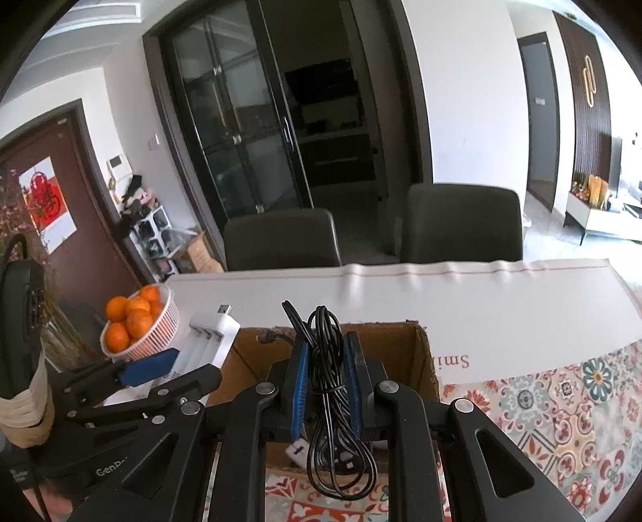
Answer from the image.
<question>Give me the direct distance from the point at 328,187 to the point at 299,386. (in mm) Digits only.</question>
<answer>3350</answer>
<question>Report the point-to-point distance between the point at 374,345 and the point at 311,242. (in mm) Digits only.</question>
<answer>410</answer>
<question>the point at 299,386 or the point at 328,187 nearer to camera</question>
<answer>point at 299,386</answer>
